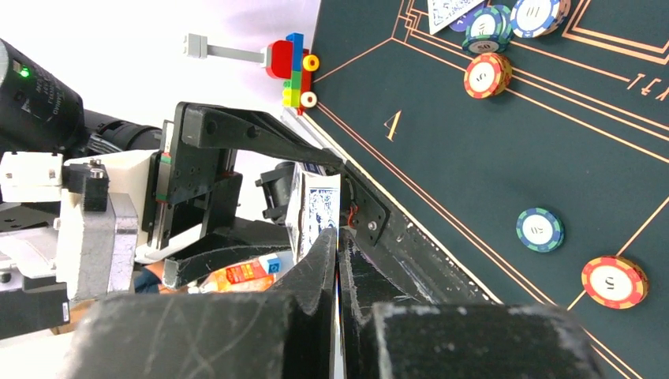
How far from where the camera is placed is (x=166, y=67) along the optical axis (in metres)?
0.590

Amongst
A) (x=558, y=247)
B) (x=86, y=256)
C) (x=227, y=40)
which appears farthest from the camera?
(x=227, y=40)

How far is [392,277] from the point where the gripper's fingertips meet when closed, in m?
0.369

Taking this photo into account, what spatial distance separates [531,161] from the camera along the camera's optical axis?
32.1cm

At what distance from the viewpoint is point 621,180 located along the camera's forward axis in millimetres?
264

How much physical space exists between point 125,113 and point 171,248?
49.7 cm

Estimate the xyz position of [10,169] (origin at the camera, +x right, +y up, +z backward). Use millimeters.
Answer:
(-132, 10, -135)

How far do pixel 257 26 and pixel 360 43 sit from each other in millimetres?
227

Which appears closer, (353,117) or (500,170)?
(500,170)

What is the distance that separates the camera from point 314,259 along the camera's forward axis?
0.346 feet

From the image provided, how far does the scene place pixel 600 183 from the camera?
0.903ft

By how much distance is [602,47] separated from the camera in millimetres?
265

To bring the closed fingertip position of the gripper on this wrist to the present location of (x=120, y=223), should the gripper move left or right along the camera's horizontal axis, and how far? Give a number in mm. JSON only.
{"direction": "left", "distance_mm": 94}

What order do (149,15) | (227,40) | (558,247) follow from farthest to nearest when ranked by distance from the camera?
(227,40) → (149,15) → (558,247)

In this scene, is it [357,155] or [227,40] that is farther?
[227,40]

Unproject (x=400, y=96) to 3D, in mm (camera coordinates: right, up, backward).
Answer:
(79, 130, -456)

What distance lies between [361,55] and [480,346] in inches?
20.96

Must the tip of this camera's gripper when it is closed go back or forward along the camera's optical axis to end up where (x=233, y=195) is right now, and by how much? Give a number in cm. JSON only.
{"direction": "forward", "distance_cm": 12.7}

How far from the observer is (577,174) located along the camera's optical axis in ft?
0.947

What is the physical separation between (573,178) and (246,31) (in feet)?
1.881

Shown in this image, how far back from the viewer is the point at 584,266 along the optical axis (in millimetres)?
280

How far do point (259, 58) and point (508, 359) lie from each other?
63.0 cm

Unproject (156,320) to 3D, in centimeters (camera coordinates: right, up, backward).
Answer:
(-1.8, -1.2, -3.3)

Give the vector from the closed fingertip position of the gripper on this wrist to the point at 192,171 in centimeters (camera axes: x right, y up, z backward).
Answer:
(-9.1, 4.0, -6.5)

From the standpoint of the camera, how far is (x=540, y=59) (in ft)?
0.999

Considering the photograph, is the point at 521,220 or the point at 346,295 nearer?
the point at 346,295

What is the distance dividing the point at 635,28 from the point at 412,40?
231 mm
